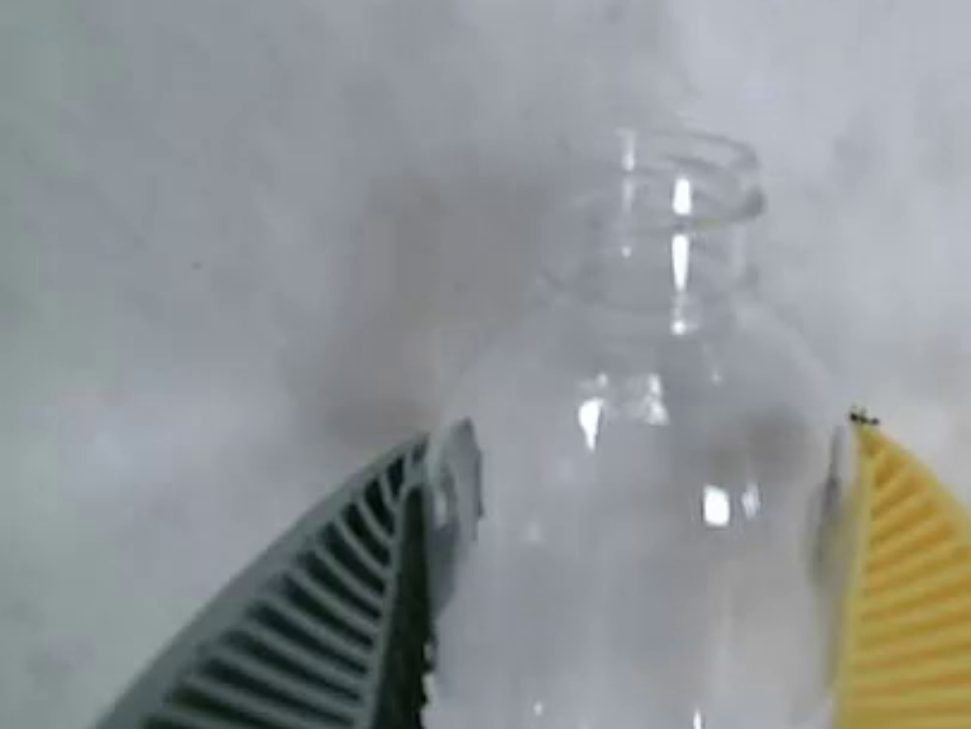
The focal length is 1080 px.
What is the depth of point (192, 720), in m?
0.083
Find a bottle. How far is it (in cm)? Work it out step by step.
Position in the image: (632, 708)
Opposite edges: (435, 494), (822, 507)
Span in pixels = √((822 - 435)² + (507 - 494)²) = 387 px
True span ≈ 4.6 cm
Depth = focal length · true span / span in pixels = 1080 · 4.6 / 387 = 12.8 cm
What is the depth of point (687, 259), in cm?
12.9
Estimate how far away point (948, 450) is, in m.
0.136
